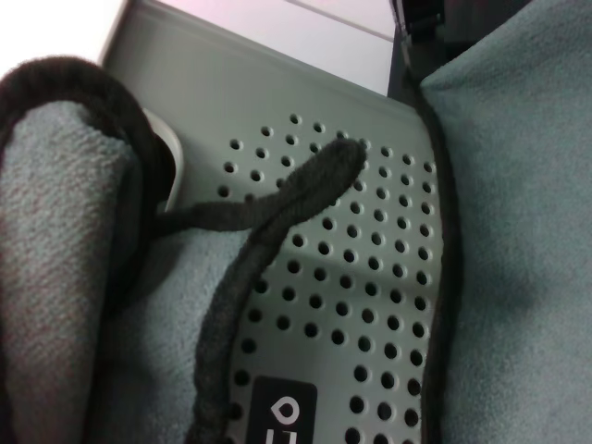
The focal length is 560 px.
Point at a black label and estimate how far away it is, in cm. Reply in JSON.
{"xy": [282, 402], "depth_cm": 16.5}
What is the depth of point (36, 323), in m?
0.118
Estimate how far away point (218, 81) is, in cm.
20.0
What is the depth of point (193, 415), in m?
0.132
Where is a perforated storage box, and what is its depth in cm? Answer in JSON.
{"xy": [338, 316], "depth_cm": 18.2}
